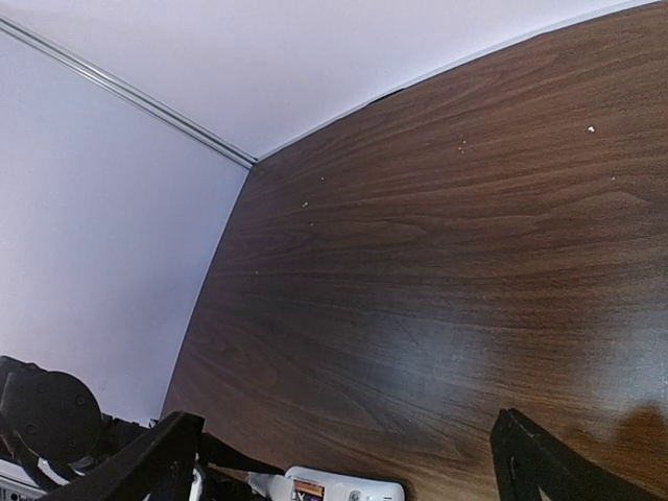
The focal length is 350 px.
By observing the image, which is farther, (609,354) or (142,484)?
(609,354)

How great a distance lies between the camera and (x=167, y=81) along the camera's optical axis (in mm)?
684

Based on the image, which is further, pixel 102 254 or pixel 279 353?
pixel 102 254

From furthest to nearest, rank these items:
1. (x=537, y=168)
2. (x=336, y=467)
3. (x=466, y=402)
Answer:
(x=336, y=467) > (x=537, y=168) > (x=466, y=402)

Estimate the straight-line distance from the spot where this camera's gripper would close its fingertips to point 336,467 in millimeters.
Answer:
245

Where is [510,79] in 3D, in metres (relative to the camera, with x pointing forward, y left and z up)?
(0.323, -0.186, 0.182)

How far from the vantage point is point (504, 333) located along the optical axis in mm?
232

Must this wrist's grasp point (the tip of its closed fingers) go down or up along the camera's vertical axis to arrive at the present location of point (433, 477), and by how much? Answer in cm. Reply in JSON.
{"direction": "down", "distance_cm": 11.5}

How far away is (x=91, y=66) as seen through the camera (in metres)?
0.662

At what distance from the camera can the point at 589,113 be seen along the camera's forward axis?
0.237 meters

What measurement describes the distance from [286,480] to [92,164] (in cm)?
79.6

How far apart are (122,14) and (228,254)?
0.557m

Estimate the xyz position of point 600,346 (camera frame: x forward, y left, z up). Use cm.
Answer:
(17.4, -16.4, -6.1)

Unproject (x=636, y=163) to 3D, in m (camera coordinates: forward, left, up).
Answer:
(0.192, -0.220, 0.063)

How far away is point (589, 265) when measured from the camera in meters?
0.201

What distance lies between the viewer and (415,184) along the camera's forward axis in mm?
374

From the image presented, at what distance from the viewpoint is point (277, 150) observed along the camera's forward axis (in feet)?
2.559

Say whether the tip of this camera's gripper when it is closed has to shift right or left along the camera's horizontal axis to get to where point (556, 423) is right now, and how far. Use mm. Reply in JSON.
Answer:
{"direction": "right", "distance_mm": 135}

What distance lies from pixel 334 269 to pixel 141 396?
649mm

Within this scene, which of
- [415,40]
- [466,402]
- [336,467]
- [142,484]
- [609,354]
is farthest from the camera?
[415,40]

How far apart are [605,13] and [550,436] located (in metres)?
0.423

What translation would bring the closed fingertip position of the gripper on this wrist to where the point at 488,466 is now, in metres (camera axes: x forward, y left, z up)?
(0.102, -0.100, -0.093)

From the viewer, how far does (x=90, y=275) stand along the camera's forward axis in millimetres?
673

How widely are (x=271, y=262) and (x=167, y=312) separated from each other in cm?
40.7

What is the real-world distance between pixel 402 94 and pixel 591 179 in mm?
325

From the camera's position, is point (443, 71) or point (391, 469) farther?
point (443, 71)

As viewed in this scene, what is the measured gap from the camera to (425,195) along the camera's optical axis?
356mm
